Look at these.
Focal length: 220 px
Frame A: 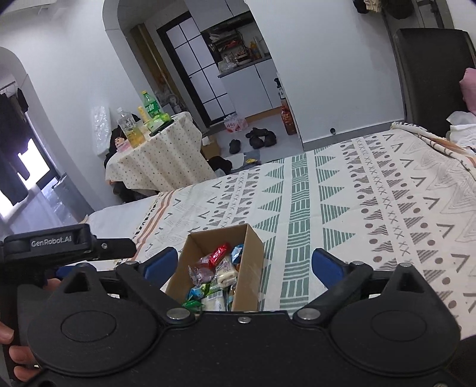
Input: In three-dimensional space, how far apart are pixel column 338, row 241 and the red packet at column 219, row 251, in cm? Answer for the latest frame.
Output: 25.6
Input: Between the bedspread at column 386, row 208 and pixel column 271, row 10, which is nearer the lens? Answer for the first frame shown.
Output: bedspread at column 386, row 208
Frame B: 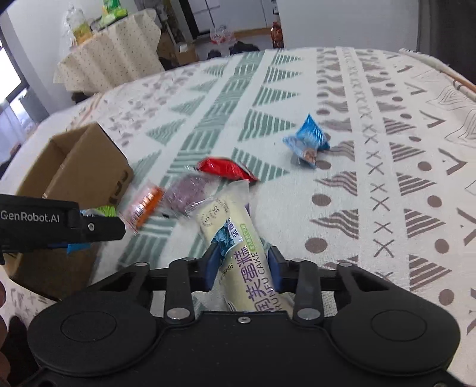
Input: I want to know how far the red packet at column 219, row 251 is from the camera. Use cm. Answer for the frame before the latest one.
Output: 47.2
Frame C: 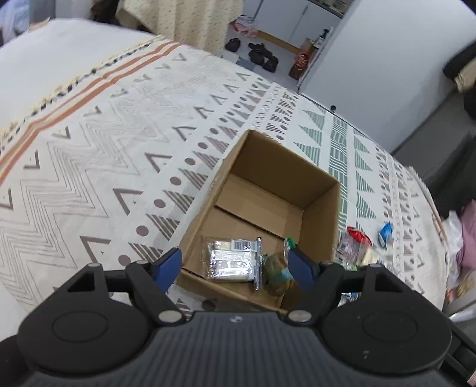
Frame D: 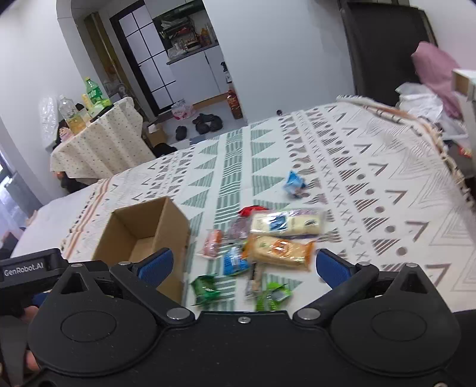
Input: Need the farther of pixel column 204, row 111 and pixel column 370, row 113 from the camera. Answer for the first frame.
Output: pixel column 204, row 111
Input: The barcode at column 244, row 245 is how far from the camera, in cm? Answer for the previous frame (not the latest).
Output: 27.3
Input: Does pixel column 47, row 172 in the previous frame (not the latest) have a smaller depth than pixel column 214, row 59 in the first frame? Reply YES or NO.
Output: YES
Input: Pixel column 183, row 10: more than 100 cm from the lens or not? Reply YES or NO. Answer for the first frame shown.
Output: YES
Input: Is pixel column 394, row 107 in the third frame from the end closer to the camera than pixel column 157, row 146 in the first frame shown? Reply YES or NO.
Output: YES
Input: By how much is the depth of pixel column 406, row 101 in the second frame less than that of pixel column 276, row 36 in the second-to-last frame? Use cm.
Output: 186.2
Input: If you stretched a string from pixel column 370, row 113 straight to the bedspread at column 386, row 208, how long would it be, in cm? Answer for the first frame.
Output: 137.8
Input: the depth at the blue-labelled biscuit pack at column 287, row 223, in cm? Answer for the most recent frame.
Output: 34.9
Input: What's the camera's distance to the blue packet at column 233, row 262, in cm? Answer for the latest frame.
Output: 32.9
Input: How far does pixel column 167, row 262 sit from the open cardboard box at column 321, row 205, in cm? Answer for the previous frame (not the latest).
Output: 26.0
